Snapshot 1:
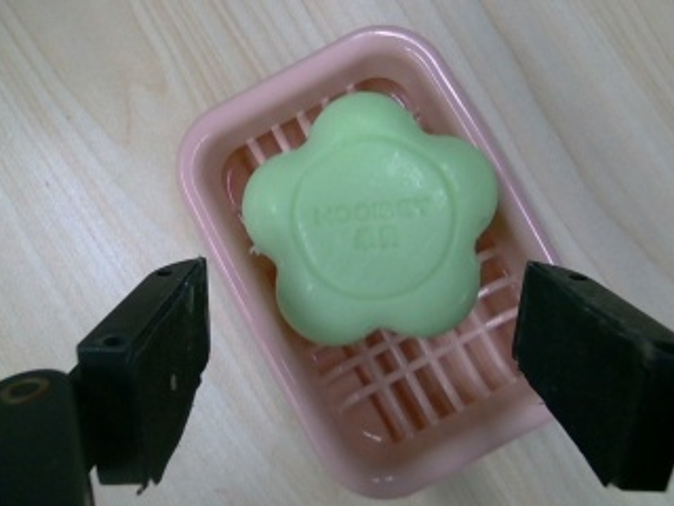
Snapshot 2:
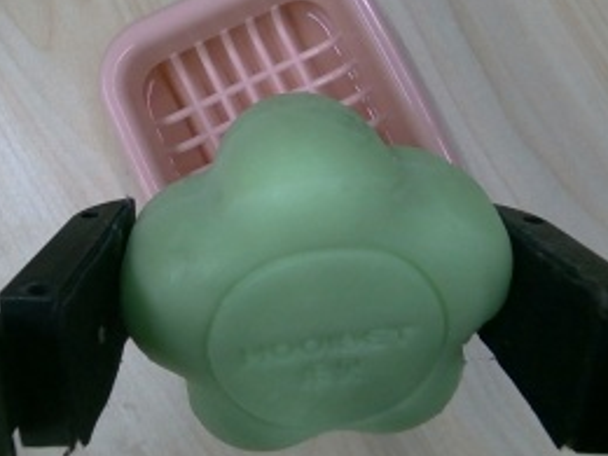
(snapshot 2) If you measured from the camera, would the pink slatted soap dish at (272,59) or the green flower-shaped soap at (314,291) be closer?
the green flower-shaped soap
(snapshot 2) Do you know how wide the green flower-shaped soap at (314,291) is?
5.5 centimeters
